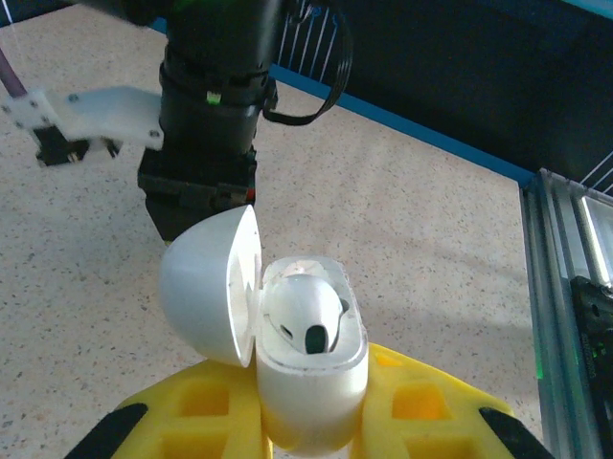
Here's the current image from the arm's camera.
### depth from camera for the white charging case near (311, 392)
5.8cm

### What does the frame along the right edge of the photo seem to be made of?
Silvery metal

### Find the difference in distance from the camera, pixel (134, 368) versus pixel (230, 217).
17.3cm

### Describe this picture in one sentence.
Yellow gripper fingers hold a small open white case above a speckled surface, with a black robot arm part and a metal frame nearby.

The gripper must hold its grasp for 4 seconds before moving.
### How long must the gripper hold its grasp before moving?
It must hold its grasp for 4 seconds.

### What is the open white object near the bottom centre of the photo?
It looks like an earbud charging case.

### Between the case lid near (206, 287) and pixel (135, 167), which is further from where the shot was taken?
Pixel (135, 167)

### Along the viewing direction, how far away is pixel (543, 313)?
38.3cm

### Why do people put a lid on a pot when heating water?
A lid keeps the heat in so the water boils faster.

